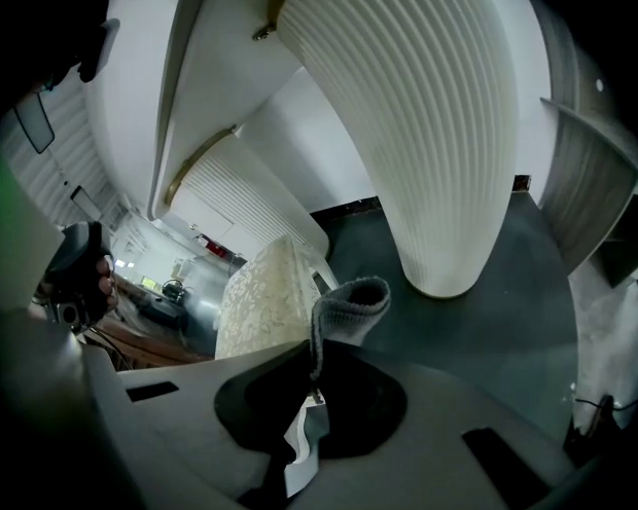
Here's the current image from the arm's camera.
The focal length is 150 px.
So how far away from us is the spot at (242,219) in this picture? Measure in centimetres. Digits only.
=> 51.3
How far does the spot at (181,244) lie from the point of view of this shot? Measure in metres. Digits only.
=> 2.718
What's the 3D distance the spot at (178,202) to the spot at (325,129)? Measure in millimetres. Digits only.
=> 620
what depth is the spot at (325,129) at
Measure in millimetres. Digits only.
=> 542
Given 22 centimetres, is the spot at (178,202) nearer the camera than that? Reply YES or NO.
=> NO
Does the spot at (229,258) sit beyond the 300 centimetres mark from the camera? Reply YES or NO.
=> NO
